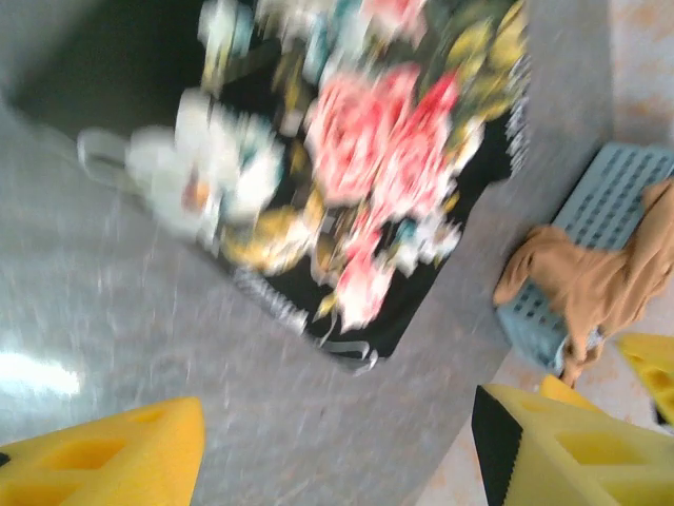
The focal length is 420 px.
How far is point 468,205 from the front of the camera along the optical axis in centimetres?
30.4

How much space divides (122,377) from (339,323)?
0.115 metres

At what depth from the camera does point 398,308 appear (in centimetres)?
26.9

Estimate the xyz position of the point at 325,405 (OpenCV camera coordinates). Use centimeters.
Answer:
(-0.5, 12.4, 34.0)

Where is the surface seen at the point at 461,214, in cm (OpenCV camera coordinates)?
(9.4, -2.8, 29.8)

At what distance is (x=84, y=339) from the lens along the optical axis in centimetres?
18.7

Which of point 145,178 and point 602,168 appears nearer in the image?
point 145,178

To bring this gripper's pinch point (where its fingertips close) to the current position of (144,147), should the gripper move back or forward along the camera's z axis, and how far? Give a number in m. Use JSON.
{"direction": "forward", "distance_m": 0.055}

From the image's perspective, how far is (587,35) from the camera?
15.50 inches

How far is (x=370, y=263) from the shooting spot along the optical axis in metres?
0.240

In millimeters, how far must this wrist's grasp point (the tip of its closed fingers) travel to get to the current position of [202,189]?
97

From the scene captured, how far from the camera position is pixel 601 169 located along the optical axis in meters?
0.513

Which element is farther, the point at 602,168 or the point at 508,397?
the point at 602,168

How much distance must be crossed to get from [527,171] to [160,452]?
1.420 ft

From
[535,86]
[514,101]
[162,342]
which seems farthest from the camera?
[535,86]

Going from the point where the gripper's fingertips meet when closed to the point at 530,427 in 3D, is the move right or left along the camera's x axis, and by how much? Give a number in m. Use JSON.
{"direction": "right", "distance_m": 0.033}

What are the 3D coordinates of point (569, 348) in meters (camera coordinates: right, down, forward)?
(0.281, 0.112, 0.486)

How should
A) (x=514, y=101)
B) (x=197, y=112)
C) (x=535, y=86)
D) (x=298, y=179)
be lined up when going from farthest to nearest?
1. (x=535, y=86)
2. (x=514, y=101)
3. (x=298, y=179)
4. (x=197, y=112)

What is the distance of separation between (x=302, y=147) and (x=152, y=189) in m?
0.063

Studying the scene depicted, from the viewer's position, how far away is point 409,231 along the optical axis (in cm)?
26.6

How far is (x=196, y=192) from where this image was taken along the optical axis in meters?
0.153

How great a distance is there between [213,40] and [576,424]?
154mm

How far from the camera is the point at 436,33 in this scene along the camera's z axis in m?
0.210

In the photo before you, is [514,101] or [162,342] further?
[514,101]

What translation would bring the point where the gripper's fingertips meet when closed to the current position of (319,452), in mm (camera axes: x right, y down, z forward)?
(-12, 140, 270)

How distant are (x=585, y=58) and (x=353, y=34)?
34.9cm

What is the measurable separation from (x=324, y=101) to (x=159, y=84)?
0.067m
